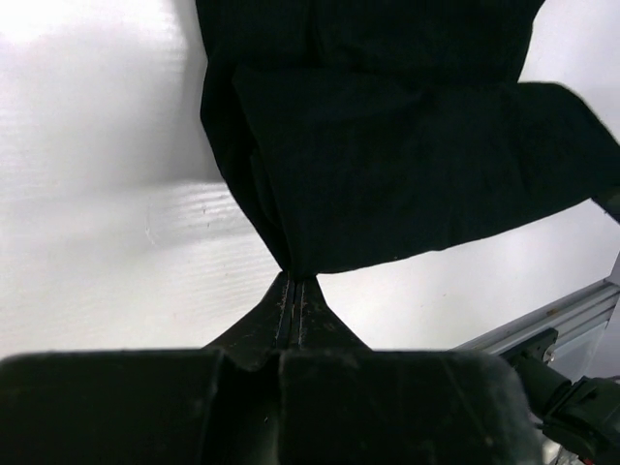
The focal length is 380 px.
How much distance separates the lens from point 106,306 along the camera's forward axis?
19.9 centimetres

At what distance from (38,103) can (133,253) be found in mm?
79

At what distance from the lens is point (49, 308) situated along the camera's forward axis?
0.606 feet

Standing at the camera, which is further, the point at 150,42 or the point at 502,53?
the point at 502,53

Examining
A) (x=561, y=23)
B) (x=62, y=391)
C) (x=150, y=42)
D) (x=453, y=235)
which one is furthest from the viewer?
(x=561, y=23)

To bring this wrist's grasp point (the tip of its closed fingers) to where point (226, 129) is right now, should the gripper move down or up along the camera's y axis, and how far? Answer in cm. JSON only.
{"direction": "up", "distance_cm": 6.9}

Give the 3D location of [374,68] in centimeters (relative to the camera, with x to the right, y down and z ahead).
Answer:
(3.5, -9.6, 21.4)

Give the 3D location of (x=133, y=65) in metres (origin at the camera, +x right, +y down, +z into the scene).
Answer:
(-0.080, -0.076, 0.166)

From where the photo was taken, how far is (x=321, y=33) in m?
0.194

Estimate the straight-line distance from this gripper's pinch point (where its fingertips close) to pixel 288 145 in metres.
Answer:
0.067

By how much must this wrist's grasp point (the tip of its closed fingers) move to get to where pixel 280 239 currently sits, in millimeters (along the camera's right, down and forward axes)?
(-9, -15, 26)

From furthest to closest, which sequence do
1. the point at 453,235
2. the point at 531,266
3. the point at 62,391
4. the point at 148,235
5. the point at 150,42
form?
the point at 531,266, the point at 453,235, the point at 148,235, the point at 150,42, the point at 62,391

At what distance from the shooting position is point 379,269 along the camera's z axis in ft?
0.989

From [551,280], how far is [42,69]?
0.553 meters

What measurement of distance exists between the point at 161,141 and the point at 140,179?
0.83 inches

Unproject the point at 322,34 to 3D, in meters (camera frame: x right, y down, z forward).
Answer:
(0.005, -0.105, 0.194)

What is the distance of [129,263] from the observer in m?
0.197

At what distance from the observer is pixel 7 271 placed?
17.0cm

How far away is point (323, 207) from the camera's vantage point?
0.183 meters

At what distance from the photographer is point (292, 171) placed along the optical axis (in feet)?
0.584

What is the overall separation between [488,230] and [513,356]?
12.69 inches

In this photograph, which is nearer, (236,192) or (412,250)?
(236,192)

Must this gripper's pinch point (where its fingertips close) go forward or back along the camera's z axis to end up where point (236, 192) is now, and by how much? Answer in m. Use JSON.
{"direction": "forward", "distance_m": 0.036}

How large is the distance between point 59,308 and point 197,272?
6.9cm

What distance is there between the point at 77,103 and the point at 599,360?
0.866m

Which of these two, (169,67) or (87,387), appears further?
(169,67)

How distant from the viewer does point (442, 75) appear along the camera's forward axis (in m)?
0.240
